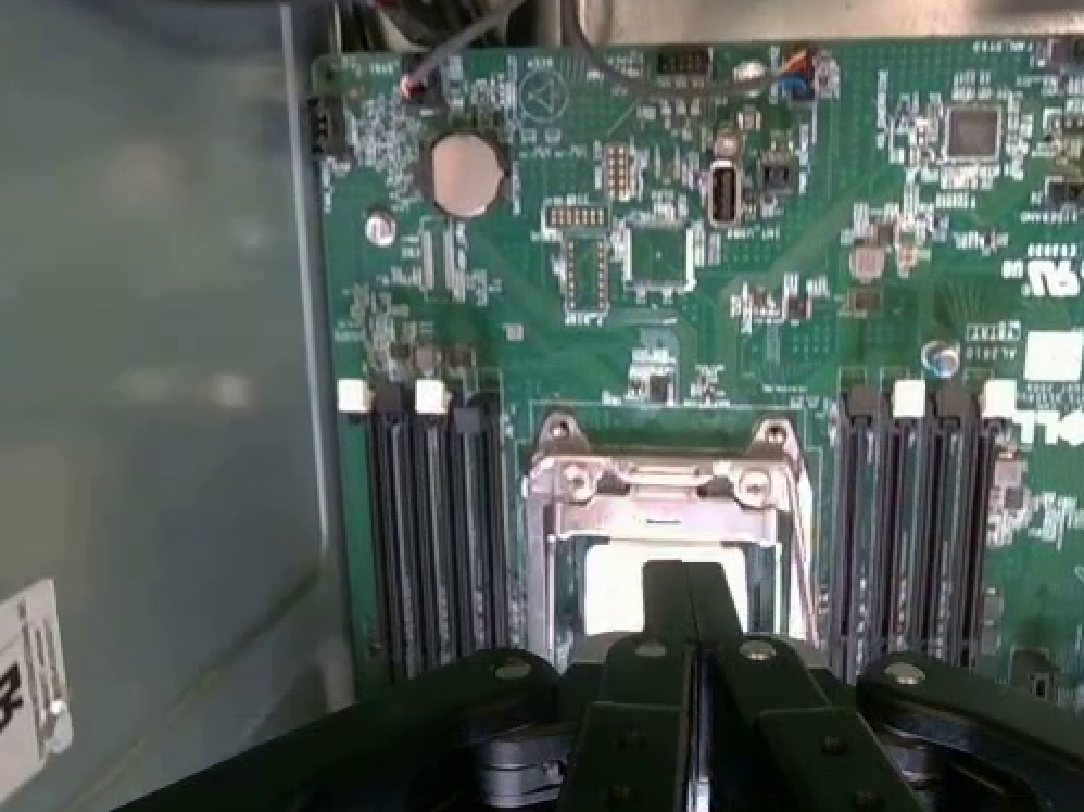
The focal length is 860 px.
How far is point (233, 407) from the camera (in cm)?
19.1
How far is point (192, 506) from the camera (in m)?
0.176
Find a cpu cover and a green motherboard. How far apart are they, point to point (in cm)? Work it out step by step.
Cpu cover: at (657, 478), depth ≈ 21.9 cm
Green motherboard: at (896, 250), depth ≈ 20.6 cm
Gap in the image plane ≈ 8.1 cm
Depth gap = 21.9 − 20.6 = 1.3 cm
Distance = √(gap in the image plane² + depth gap²) = √(8.1² + 1.3²) = 8.2 cm
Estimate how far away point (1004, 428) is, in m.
0.210
